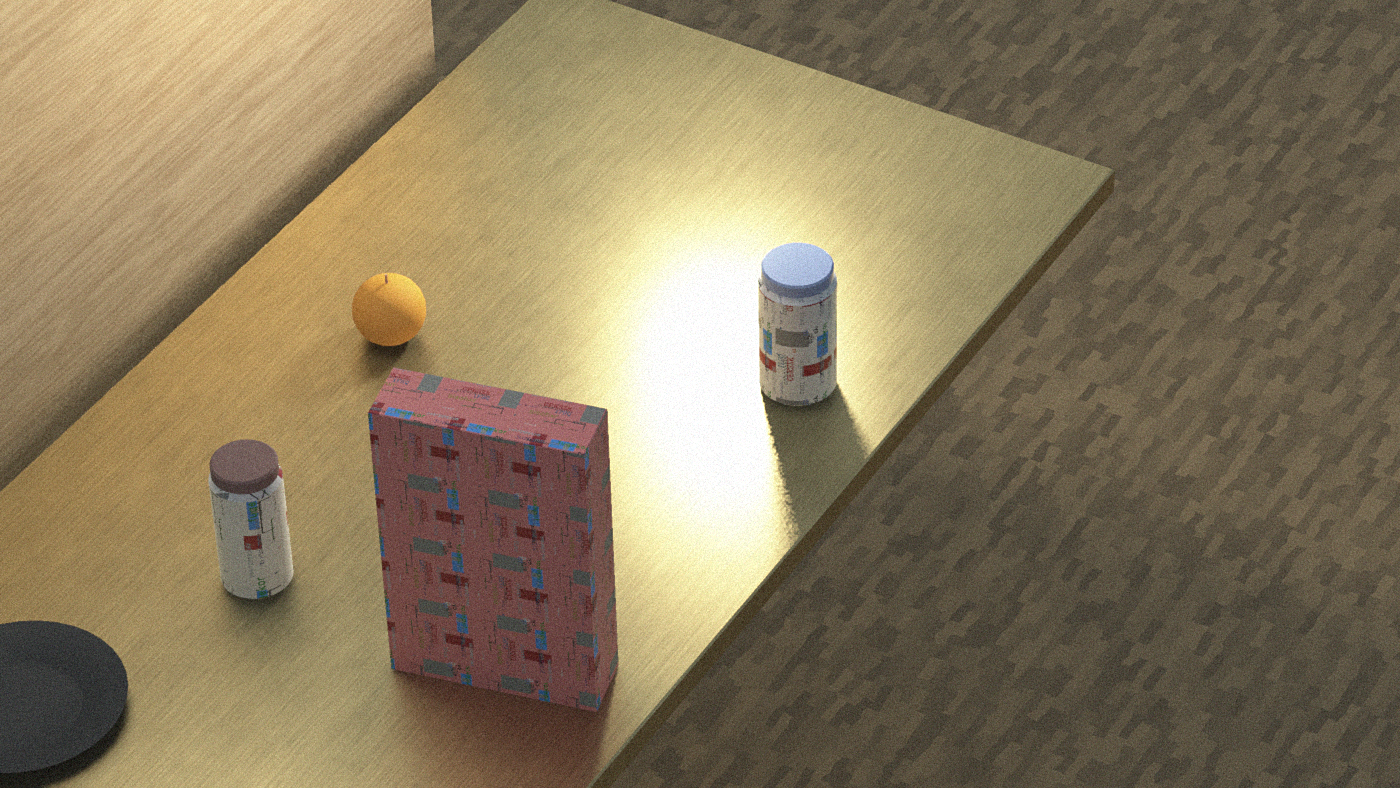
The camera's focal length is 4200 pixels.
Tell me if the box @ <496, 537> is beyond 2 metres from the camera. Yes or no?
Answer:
yes
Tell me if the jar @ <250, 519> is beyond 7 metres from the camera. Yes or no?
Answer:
no
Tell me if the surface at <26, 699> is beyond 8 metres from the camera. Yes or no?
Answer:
no
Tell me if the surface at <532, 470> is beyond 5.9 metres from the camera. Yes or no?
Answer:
no
